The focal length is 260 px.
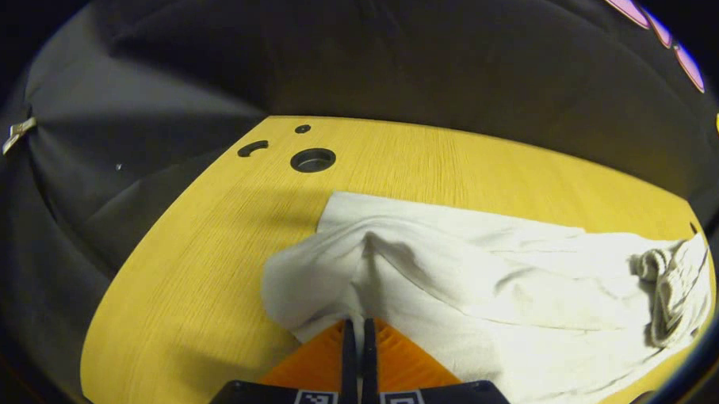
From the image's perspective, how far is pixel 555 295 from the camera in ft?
0.452

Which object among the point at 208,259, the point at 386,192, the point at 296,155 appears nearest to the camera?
the point at 208,259

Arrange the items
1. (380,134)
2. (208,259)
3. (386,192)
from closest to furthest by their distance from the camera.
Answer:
(208,259)
(386,192)
(380,134)

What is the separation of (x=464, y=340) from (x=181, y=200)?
31.9cm

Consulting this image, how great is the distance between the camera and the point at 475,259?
16.6 cm

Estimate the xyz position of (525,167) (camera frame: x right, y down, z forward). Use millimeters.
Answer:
(226, -56, 289)

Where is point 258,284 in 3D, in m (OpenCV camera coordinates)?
(-0.077, 0.070, 0.171)

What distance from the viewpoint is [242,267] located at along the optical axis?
182 millimetres

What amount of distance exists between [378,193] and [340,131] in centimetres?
15.3

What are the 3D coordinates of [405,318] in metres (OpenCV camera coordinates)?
(0.029, 0.083, 0.142)

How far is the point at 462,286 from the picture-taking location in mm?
149

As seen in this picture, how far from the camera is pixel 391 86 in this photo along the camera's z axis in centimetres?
29.6

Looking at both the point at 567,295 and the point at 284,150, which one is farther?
the point at 284,150

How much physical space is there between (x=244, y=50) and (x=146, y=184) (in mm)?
341

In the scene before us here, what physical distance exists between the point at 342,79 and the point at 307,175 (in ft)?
0.509

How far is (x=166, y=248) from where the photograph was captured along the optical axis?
192 millimetres

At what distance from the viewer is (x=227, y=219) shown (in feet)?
0.735

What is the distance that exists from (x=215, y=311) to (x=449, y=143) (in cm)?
34.6

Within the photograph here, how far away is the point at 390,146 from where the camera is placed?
31.8 cm

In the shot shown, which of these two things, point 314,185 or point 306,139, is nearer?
point 314,185

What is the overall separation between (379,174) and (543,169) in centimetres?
24.0

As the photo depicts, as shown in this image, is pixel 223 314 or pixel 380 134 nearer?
pixel 223 314

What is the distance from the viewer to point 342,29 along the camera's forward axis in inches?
8.79
